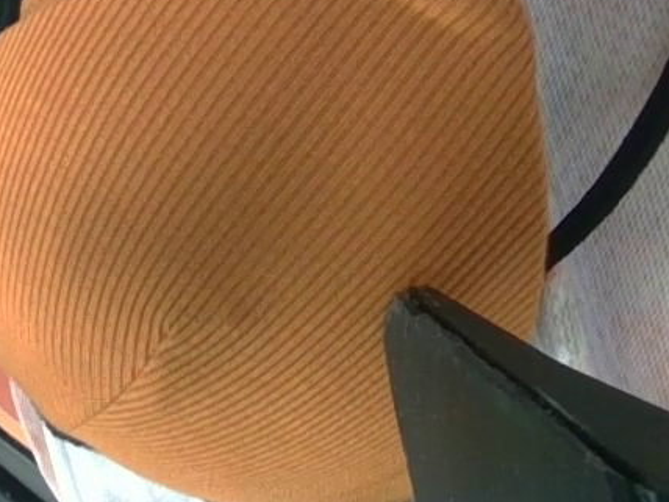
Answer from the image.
The camera sees point (x=122, y=301) at a depth of 15.7 centimeters.
The vector from point (x=200, y=412) to point (x=127, y=105) has a length of 5.2 centimeters.
In camera coordinates, point (x=200, y=412) has a depth of 16.6 centimeters.
Seen from the camera, point (x=494, y=443) lies at a depth of 10.9 centimeters.
The distance between the lens and point (x=385, y=191) is 14.8 centimeters.
Between point (x=477, y=338) and point (x=535, y=30), the nearer to the camera turns out to be point (x=477, y=338).
The estimated depth of point (x=127, y=105) from the camera is 14.6 centimeters.
